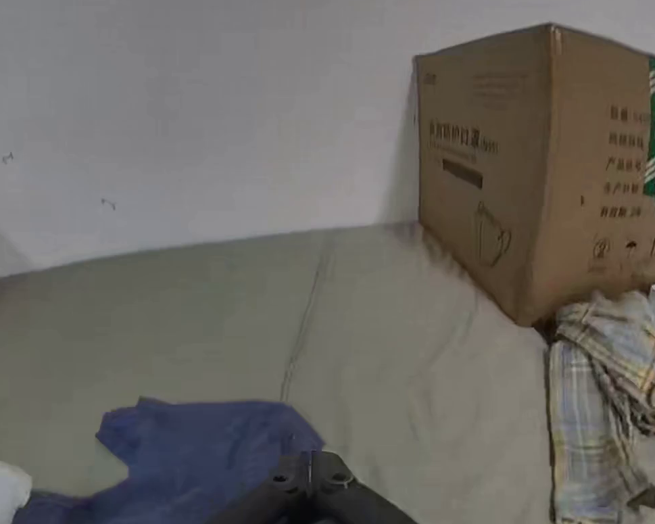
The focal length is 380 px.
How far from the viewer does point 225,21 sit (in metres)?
0.873

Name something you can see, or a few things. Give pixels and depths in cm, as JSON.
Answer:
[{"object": "plaid cloth", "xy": [604, 405], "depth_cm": 38.9}]

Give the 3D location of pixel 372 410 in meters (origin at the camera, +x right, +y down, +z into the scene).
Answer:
(0.058, 0.186, 0.460)

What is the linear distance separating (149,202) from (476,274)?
0.898 meters

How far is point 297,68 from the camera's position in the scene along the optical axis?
94.8cm

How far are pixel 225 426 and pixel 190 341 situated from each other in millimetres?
229

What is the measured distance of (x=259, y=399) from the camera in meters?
0.486

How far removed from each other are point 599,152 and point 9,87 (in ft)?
4.820

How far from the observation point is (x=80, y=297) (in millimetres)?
814

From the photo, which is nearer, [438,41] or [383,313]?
[383,313]

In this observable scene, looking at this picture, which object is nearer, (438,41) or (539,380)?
(539,380)

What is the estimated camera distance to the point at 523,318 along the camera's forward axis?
610 millimetres

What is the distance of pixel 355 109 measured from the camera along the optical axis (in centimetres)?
100.8

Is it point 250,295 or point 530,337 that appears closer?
point 530,337

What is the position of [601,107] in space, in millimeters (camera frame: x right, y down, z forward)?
(422, -246, 467)

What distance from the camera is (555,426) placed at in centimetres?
39.0

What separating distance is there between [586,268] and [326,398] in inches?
19.44

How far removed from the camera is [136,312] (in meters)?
0.731
